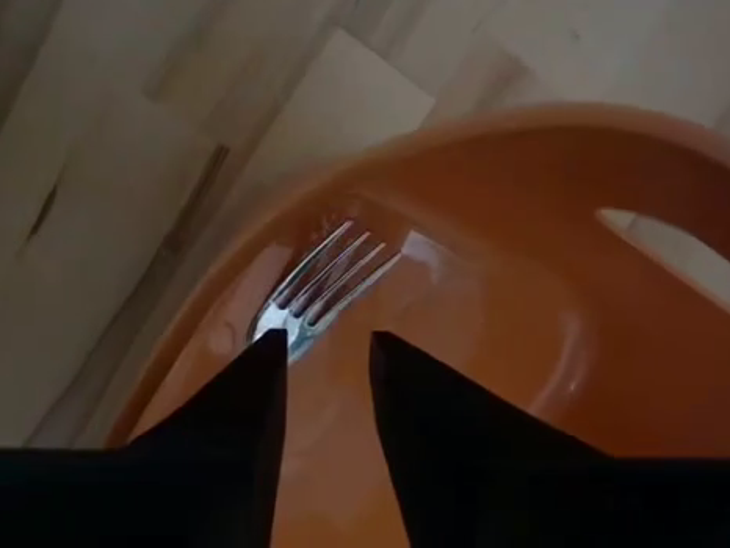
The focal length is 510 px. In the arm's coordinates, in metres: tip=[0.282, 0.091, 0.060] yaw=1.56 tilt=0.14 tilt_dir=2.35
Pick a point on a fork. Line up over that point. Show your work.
Fork: at (304, 315)
Going straight down, the gripper lands at: (301, 278)
Error right in the picture ≈ 0.002 m
Error up in the picture ≈ -0.014 m
Picture right, in the arm's axes = (cos(yaw), sin(yaw)) = (cos(1.56), sin(1.56)) = (0.011, 1.000)
Picture up, in the arm's axes = (-sin(yaw), cos(yaw)) = (-1.000, 0.011)
Move = error right × picture right + error up × picture up = 0.002 × (0.011, 1.000) + (-0.014) × (-1.000, 0.011) = (0.014, 0.002) m
New position = tip + move = (0.282, 0.091) + (0.014, 0.002) = (0.296, 0.093) m
Length of the move = √(0.014² + 0.002²) = 0.014 m
Already lined up (within 0.02 m)? 0.014 < 0.02, so yes
